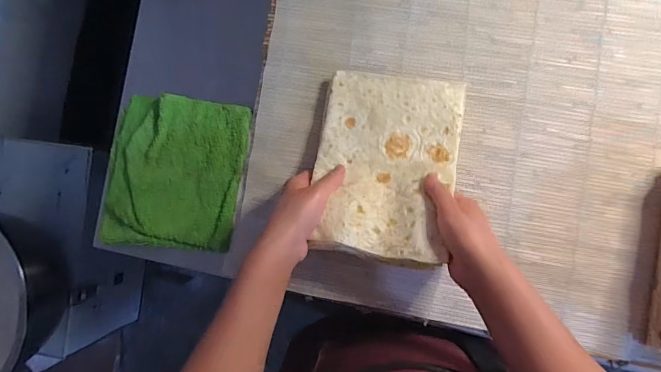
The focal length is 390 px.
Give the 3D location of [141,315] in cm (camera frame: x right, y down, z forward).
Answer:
(-51.8, 35.5, 108.2)

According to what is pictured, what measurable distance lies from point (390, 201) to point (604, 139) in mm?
285

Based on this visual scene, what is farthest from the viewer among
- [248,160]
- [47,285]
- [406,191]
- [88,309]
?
[88,309]

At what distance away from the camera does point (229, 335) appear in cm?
34.9

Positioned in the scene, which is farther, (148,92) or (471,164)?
(148,92)

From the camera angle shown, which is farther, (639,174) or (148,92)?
(148,92)

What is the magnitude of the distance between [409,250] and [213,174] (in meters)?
0.29

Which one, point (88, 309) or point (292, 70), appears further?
point (88, 309)

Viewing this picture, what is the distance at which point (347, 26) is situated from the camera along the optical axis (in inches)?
20.70

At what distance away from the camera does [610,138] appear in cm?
49.3

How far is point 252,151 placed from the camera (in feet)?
1.75

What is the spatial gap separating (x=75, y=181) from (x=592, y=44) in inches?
37.37

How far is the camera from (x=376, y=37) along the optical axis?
522 mm

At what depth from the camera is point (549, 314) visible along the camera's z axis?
347 mm

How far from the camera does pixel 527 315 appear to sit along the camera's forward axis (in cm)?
35.2

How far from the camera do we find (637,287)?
48.4 centimetres

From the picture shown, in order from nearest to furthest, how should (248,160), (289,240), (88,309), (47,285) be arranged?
(289,240) < (248,160) < (47,285) < (88,309)

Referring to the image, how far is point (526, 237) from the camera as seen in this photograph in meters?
0.50

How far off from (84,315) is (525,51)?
97.6cm

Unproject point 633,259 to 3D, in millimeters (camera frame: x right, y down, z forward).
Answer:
(373, 91, 485)

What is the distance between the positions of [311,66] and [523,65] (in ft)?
0.90

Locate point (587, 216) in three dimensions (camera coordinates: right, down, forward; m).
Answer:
(0.321, 0.038, 0.492)

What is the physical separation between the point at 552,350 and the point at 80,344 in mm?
942
